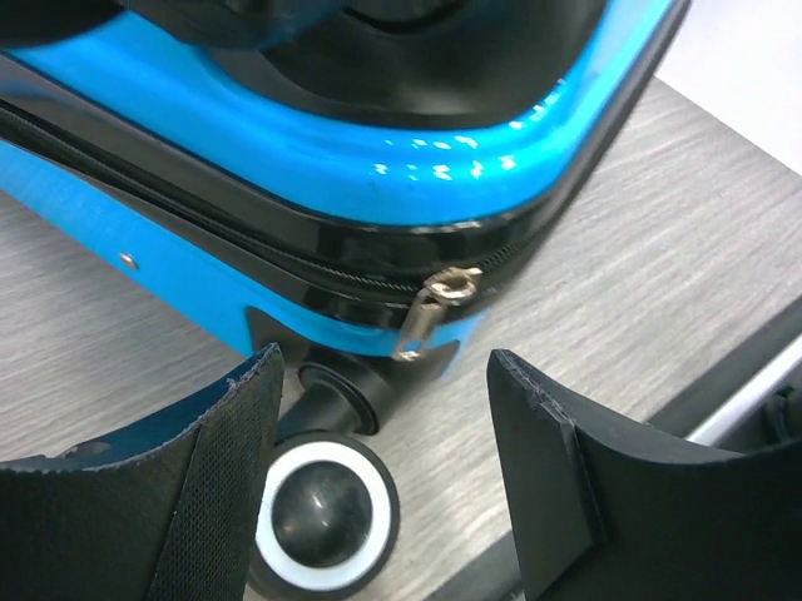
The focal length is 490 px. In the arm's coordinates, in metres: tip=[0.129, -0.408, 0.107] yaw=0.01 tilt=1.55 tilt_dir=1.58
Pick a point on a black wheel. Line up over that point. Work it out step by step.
Black wheel: at (330, 516)
Going straight down, the gripper lands at: (363, 469)
Offset right in the picture ≈ -0.014 m
Offset up in the picture ≈ -0.033 m
Picture right, in the arm's axes = (cos(yaw), sin(yaw)) = (cos(0.01), sin(0.01)) = (1.000, 0.010)
Picture up, in the arm's axes = (-sin(yaw), cos(yaw)) = (-0.010, 1.000)
Move = offset right * picture right + offset up * picture up = -0.014 * (1.000, 0.010) + (-0.033) * (-0.010, 1.000) = (-0.014, -0.033) m
Goal = tip + move = (0.129, -0.408) + (-0.014, -0.033) = (0.115, -0.441) m
Distance to move = sqrt((-0.014)^2 + (-0.033)^2) = 0.036 m
Lined up before moving (within 0.02 m)? 0.036 >= 0.02, so no
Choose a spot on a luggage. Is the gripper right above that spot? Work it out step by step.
Luggage: at (330, 178)
Going straight down, the gripper lands at: (363, 469)
Offset right in the picture ≈ -0.022 m
Offset up in the picture ≈ 0.011 m
Picture right, in the arm's axes = (cos(yaw), sin(yaw)) = (cos(0.01), sin(0.01)) = (1.000, 0.010)
Picture up, in the arm's axes = (-sin(yaw), cos(yaw)) = (-0.010, 1.000)
Move = offset right * picture right + offset up * picture up = -0.022 * (1.000, 0.010) + 0.011 * (-0.010, 1.000) = (-0.022, 0.011) m
Goal = tip + move = (0.129, -0.408) + (-0.022, 0.011) = (0.107, -0.397) m
Distance to move = sqrt((-0.022)^2 + 0.011^2) = 0.025 m
Lined up (within 0.02 m)? 0.025 >= 0.02, so no
